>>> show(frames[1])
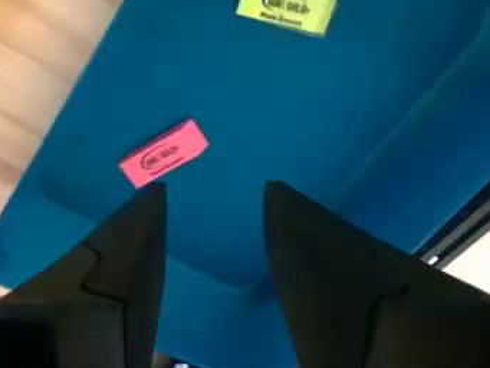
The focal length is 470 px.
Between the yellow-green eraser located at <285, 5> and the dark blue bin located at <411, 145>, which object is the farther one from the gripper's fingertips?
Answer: dark blue bin
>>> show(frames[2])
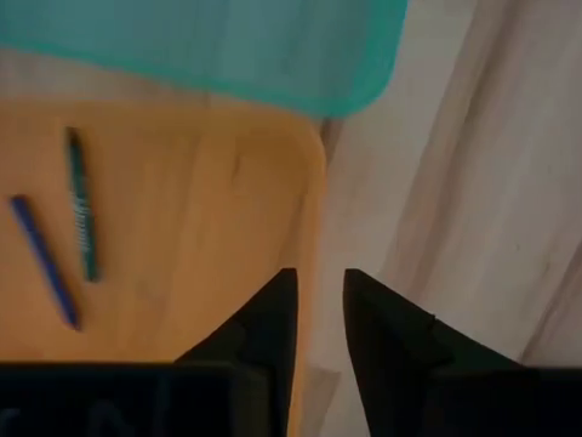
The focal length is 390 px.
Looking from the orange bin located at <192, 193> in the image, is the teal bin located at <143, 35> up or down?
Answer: up
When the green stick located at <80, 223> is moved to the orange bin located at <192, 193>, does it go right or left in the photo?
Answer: right
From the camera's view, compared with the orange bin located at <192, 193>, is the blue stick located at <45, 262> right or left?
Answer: left
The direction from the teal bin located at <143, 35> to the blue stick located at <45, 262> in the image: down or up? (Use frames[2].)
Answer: down
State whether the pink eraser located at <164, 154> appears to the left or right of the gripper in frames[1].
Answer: left
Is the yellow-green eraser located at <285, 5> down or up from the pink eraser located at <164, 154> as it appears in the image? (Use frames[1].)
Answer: up
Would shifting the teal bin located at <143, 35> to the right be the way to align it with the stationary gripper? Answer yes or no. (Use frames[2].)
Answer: yes
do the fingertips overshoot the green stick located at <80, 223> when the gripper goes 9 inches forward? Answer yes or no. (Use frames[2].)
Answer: yes
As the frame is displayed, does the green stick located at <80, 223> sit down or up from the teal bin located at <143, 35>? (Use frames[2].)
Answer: down
